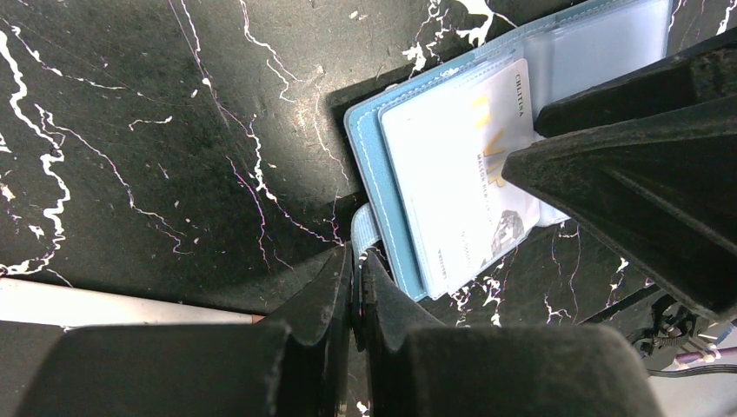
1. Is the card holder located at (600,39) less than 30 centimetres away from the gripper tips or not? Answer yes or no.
yes
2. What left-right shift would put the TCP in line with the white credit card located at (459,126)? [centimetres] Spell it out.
four centimetres right
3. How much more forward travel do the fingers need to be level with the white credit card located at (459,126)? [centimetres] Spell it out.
four centimetres
